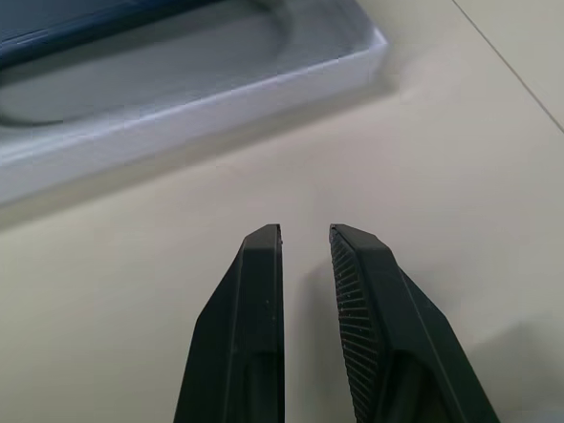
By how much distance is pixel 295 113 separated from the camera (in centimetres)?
14.7

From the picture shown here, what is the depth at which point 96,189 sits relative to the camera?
0.416 ft

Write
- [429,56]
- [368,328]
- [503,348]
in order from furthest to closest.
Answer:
[429,56] > [503,348] > [368,328]

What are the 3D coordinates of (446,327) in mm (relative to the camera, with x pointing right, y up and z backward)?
(28, -20, -64)

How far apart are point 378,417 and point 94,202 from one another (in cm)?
10.7

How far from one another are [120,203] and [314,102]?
0.082m

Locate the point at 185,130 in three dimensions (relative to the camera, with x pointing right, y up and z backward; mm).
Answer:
(-35, 29, -136)

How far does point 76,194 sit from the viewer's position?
126 millimetres

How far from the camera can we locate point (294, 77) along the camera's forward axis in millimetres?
142

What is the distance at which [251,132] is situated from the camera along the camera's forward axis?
142 millimetres

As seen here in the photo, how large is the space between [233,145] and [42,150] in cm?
6.4

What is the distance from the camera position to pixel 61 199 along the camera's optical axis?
12.4cm

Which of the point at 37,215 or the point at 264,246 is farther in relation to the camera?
the point at 37,215

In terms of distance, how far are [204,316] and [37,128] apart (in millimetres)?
104

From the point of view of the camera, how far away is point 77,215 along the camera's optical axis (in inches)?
4.83

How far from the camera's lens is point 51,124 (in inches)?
4.99

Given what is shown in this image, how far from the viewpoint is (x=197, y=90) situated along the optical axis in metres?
0.140

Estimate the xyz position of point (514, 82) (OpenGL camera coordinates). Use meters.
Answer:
(0.104, 0.058, -0.170)

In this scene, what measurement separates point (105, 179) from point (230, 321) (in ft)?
0.293

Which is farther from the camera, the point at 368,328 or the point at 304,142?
the point at 304,142

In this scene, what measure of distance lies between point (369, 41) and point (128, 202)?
117 mm

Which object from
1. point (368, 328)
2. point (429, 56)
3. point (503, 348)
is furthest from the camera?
point (429, 56)
